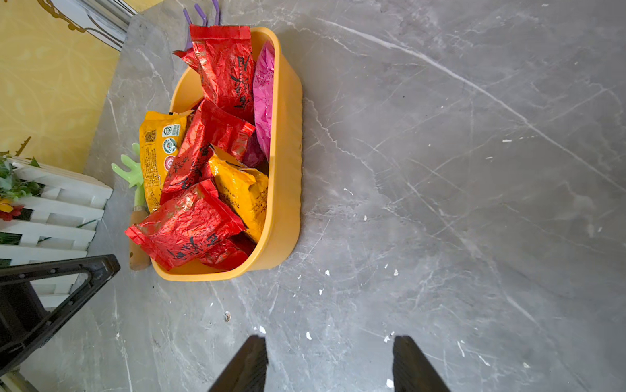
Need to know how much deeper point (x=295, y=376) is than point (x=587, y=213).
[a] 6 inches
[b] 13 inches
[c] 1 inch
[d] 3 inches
d
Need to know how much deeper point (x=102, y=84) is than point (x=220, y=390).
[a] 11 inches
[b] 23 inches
b
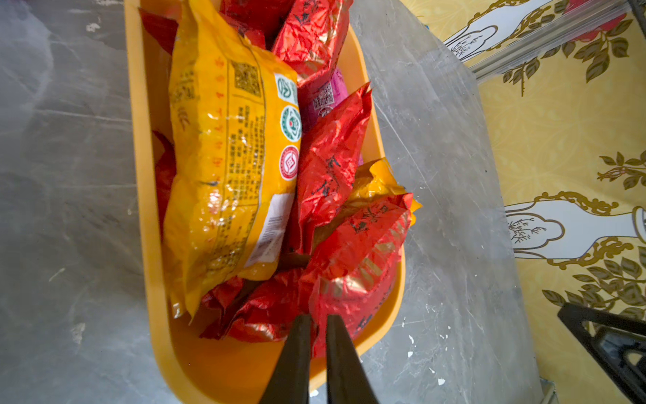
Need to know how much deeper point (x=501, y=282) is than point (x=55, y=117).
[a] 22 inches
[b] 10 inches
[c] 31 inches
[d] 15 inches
d
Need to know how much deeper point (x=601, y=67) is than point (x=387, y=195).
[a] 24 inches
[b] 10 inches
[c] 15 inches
c
